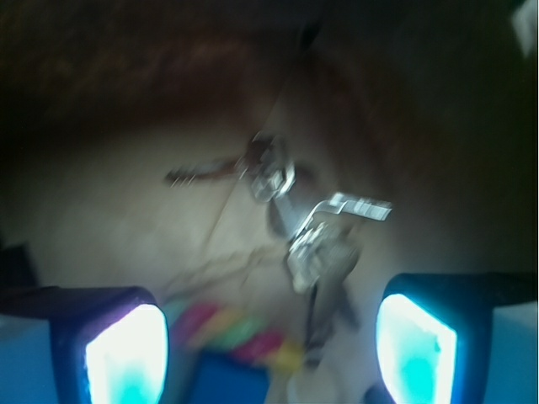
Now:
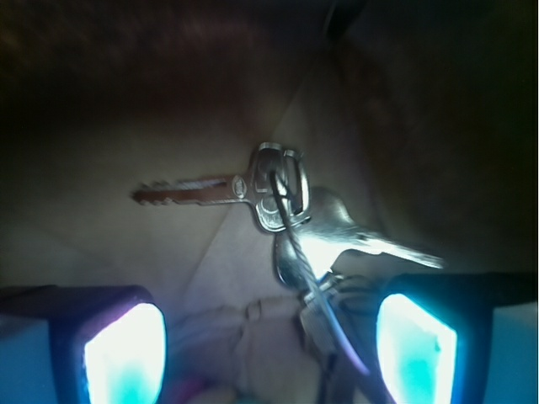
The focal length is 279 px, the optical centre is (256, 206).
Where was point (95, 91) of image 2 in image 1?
[130, 104]
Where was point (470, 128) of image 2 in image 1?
[405, 113]
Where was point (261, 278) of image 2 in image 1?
[260, 233]
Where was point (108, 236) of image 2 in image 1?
[149, 209]
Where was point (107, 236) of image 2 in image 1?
[148, 209]
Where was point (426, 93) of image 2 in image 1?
[373, 88]
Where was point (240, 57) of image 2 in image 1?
[235, 70]
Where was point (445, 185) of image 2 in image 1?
[395, 157]
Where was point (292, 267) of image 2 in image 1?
[282, 224]
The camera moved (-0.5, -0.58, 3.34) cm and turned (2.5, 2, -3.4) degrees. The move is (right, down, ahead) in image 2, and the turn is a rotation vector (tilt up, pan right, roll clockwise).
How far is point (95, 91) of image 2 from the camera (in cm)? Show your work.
Match in image 1: (130, 104)
Lens distortion: too large to triangulate
Estimated depth ~ 8.6 cm
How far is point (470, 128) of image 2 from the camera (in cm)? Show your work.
Match in image 1: (405, 113)
Lens distortion: too large to triangulate
Estimated depth ~ 7.5 cm
